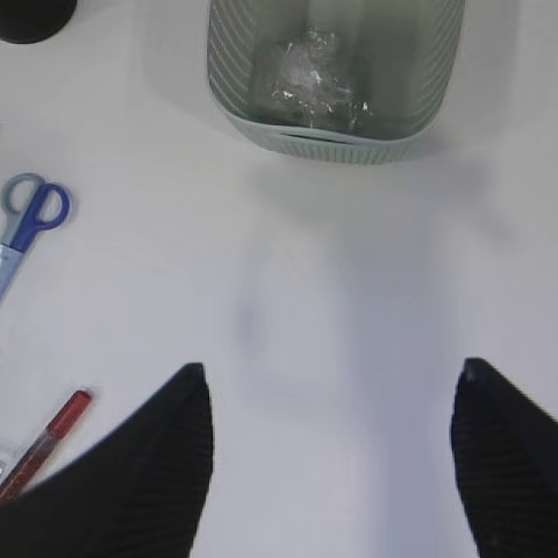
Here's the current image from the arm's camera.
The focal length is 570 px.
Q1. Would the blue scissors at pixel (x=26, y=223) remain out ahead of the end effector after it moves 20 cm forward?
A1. yes

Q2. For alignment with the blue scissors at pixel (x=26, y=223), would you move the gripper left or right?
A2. left

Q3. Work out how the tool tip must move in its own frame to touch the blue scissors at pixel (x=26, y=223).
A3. left 21.5 cm; down 7.8 cm; forward 29.8 cm

